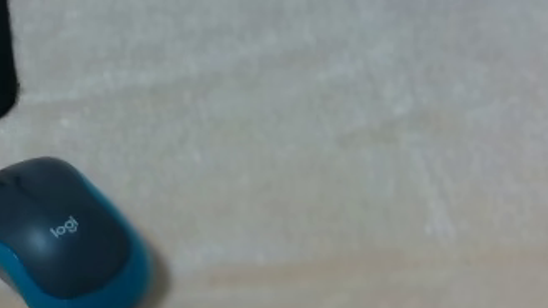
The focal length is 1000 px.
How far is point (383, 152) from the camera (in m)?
0.47
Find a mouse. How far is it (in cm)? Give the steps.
Location: (37, 220)
Edge pixels: (12, 289), (106, 197)
Apparent size = sqrt((106 - 12)^2 + (289 - 197)^2) = 132 px
True size ≈ 5.3 cm
Distance from the camera = focal length * true size / apparent size = 1000 * 5.3 / 132 = 40.2 cm
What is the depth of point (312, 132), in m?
0.48
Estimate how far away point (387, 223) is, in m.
0.44
